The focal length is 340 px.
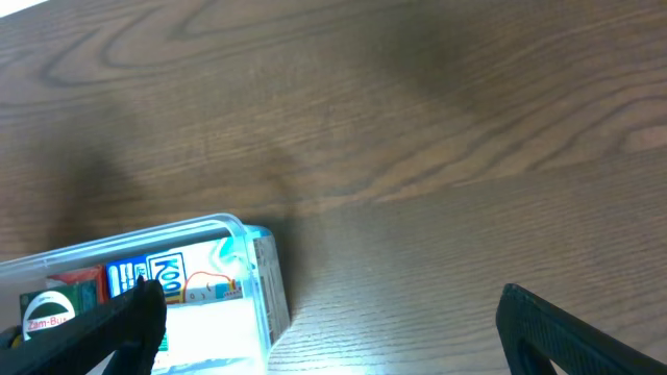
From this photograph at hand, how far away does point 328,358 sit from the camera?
327 millimetres

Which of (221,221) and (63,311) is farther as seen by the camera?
(63,311)

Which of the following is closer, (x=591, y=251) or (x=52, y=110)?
(x=591, y=251)

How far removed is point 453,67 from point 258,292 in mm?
281

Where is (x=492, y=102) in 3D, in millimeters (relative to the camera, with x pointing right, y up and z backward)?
(155, 80, -321)

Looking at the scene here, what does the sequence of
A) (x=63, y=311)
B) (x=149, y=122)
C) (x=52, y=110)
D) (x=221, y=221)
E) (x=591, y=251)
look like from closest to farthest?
(x=221, y=221) → (x=591, y=251) → (x=63, y=311) → (x=149, y=122) → (x=52, y=110)

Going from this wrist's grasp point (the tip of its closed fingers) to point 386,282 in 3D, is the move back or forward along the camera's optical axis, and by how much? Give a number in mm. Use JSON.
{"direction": "forward", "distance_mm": 229}

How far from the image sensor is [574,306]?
0.290 meters

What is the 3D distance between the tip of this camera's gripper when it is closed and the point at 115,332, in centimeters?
5.2

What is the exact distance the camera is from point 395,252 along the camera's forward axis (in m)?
0.325

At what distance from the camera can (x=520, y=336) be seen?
85 mm

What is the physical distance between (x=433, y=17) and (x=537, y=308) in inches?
13.24

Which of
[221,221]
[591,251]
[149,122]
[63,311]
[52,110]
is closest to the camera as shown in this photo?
[221,221]

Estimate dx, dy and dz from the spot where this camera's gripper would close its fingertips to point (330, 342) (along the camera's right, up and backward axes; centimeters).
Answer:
(0.1, -11.7, -23.3)

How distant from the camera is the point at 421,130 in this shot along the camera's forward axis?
0.332 m

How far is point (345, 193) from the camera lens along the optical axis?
34.1 cm

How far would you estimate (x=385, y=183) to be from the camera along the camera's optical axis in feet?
1.094

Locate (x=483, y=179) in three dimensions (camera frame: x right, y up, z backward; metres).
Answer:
(0.143, 0.006, -0.316)

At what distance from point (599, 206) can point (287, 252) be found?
29.0 cm

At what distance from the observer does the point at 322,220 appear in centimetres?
34.2

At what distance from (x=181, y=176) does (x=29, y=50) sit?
29.9cm

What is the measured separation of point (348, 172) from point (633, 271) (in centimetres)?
26.0

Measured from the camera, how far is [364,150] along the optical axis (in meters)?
0.342

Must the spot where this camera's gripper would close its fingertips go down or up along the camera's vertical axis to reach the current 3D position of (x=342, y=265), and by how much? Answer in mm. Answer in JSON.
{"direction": "down", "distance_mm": 43}

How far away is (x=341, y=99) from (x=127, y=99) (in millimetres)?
264

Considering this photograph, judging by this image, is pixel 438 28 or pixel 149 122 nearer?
pixel 438 28

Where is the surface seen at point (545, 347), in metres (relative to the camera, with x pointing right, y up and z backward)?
(0.049, -0.036, -0.076)
